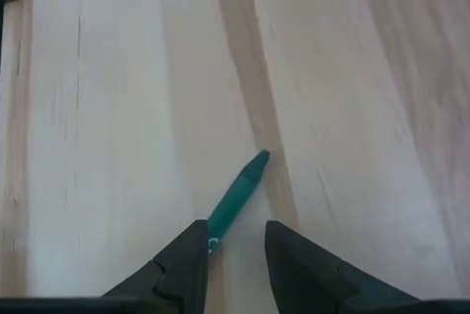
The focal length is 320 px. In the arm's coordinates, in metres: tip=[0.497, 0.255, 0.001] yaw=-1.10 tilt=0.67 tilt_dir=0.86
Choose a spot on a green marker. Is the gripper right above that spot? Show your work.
Green marker: pixel (235, 200)
Where the gripper would land: (241, 234)
Offset right in the image ≈ -0.001 m
Offset up in the image ≈ 0.012 m
Image right, in the arm's axes = (cos(yaw), sin(yaw)) = (cos(-1.10), sin(-1.10)) = (0.454, -0.891)
Image up, in the arm's axes = (-sin(yaw), cos(yaw)) = (0.891, 0.454)
Move = offset right × image right + offset up × image up = -0.001 × (0.454, -0.891) + 0.012 × (0.891, 0.454) = (0.010, 0.006) m
Target = tip + move = (0.497, 0.255) + (0.010, 0.006) = (0.507, 0.261) m
Length of the move = √(0.010² + 0.006²) = 0.012 m
Lined up (within 0.02 m)? 0.012 < 0.02, so yes
